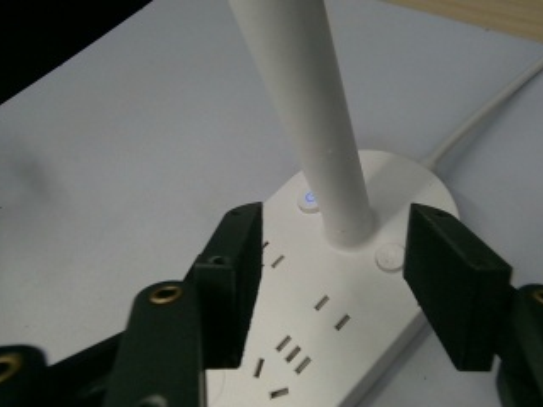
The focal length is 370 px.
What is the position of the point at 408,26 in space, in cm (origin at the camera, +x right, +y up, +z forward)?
(11.0, 14.3, 28.9)

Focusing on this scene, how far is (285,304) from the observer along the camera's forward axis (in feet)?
0.556

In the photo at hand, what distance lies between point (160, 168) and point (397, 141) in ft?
0.602

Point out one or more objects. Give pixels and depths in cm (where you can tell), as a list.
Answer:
- white cord (506,94)
- lamp post (313,119): 10.9 cm
- plain round button (391,253): 16.3 cm
- lit blue button (307,200)

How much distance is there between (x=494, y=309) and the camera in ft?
0.222

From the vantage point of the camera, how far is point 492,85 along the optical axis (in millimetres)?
231

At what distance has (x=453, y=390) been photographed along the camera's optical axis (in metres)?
0.154

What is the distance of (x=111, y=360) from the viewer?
69mm

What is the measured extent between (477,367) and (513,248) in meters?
0.130

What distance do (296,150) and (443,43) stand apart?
0.696 feet

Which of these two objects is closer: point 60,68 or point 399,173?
point 399,173

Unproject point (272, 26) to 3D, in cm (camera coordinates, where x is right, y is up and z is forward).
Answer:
(0.0, 4.2, 8.8)

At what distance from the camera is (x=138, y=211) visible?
28.4 centimetres

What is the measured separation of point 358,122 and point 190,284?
0.688 feet

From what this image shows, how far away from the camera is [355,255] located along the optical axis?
17.0 cm

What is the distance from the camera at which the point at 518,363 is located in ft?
0.202

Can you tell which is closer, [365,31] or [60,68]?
[365,31]

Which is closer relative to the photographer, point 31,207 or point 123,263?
point 123,263
